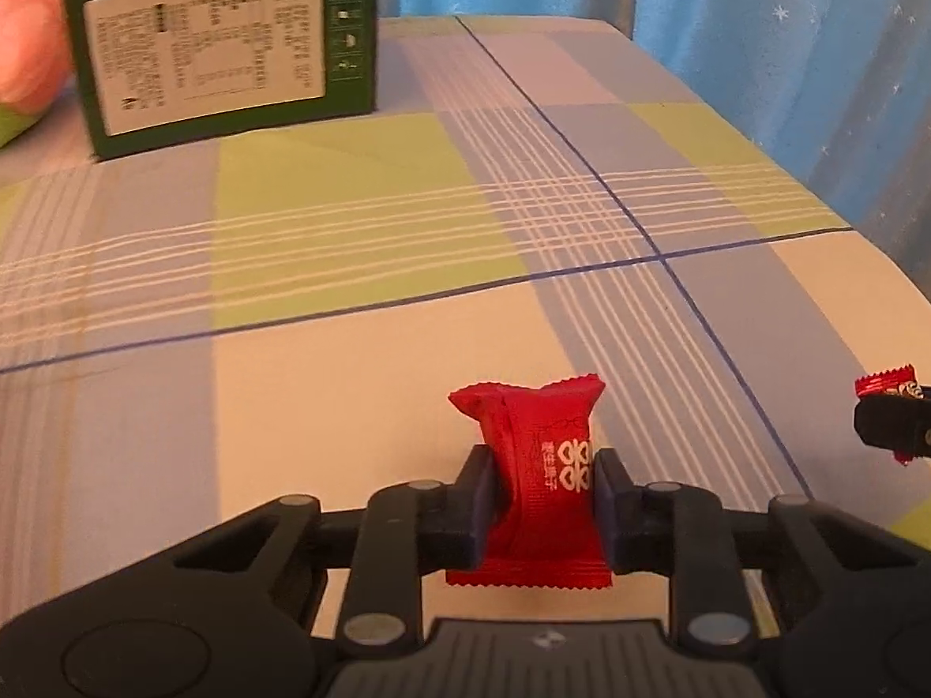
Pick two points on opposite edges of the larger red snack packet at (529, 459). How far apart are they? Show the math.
Real size ≈ 5.3 cm
Endpoints: (529, 388), (529, 587)
Size in the image = 587 − 388 = 199 px
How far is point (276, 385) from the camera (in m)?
0.21
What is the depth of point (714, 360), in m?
0.26
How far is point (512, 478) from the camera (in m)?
0.14
